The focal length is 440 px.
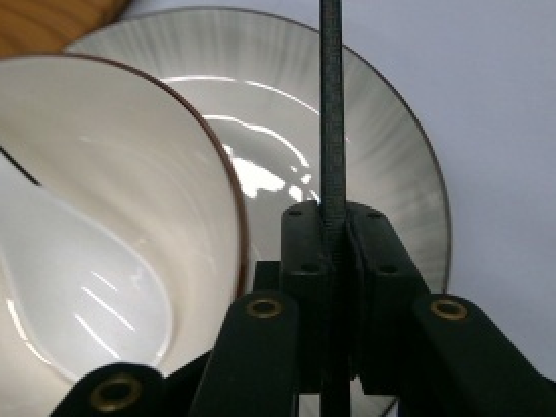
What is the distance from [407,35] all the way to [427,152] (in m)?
0.08

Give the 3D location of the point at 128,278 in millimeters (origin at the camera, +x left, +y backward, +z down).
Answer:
(47, -140, 22)

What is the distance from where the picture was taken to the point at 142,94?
12.2 cm

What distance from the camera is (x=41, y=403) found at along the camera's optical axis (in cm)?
13.8

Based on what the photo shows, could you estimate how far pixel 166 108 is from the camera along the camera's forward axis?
0.394ft

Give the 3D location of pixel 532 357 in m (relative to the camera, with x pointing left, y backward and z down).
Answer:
(-0.095, -0.158, 0.055)

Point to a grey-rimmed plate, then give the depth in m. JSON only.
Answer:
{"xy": [389, 140], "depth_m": 0.164}

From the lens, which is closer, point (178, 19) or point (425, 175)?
point (425, 175)

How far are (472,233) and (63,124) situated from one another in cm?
15.4

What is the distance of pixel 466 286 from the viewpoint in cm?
16.8

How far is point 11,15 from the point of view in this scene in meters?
0.22

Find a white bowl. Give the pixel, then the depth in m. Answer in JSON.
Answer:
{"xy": [168, 152], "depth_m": 0.137}

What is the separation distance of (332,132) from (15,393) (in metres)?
0.13

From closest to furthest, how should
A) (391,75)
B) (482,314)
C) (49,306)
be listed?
(482,314) < (49,306) < (391,75)

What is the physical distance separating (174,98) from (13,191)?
0.06m

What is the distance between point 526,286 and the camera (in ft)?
0.55

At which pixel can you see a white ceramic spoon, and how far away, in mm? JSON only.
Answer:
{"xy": [57, 274], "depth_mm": 136}

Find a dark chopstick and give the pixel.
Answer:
[330, 92]

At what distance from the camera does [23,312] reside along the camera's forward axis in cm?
13.6

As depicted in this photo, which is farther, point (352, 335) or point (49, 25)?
point (49, 25)

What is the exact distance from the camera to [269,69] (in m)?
0.18
